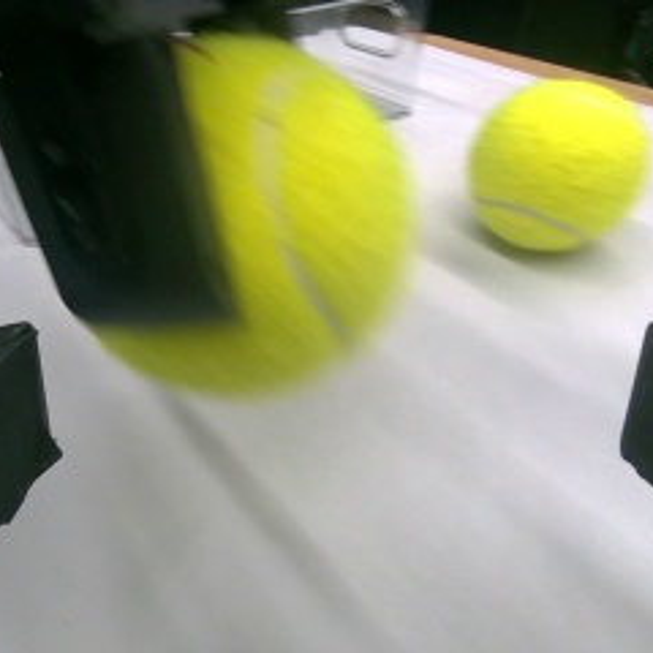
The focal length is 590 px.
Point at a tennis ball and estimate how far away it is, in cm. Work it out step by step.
Location: (559, 151)
Endpoints: (559, 82), (559, 248)
Size in pixels = 248 − 82 = 166 px
True size ≈ 6.1 cm
Distance from the camera = focal length × true size / size in pixels = 590 × 6.1 / 166 = 21.7 cm
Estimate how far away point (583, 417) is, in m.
0.179
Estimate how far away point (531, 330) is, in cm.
21.0
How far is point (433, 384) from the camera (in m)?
0.190
